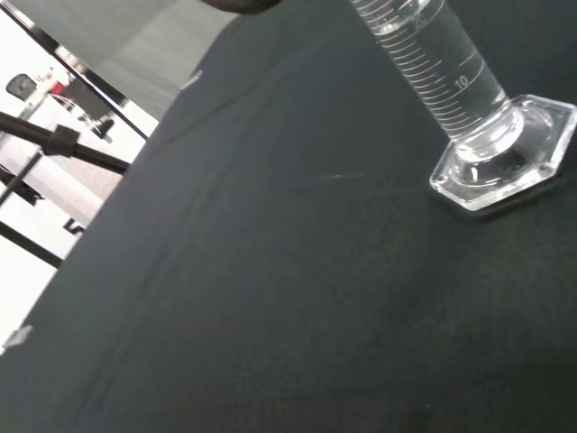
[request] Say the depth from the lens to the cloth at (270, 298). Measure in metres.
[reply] 0.278 metres.
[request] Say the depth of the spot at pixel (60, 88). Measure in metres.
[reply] 5.930 metres.
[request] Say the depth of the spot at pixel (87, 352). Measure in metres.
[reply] 0.390 metres.
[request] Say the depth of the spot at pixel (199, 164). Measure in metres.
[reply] 0.500 metres.
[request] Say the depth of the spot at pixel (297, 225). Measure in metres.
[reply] 0.307 metres.
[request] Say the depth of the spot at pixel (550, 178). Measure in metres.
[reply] 0.202 metres.
